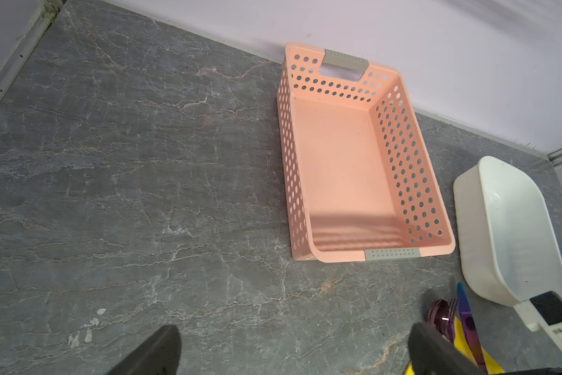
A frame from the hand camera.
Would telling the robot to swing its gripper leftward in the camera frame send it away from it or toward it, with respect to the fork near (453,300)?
away from it
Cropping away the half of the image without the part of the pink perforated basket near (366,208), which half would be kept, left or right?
right
